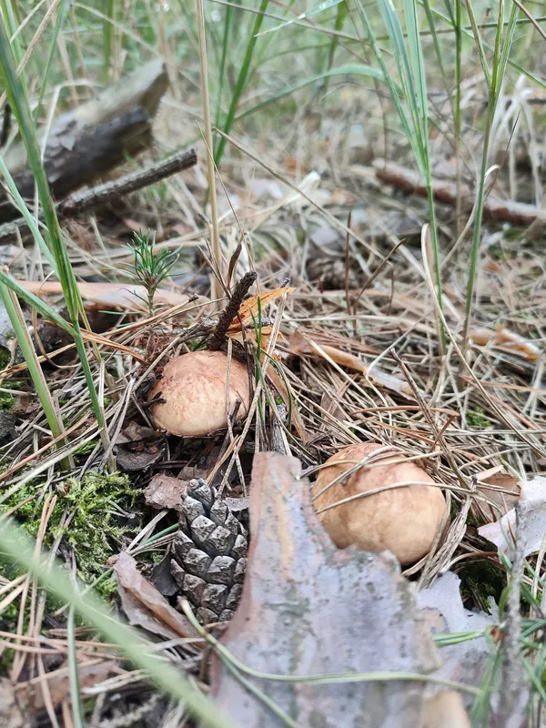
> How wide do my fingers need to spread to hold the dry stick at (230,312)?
5 millimeters
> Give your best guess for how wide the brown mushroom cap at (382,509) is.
43 millimeters
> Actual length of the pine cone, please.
46 millimeters
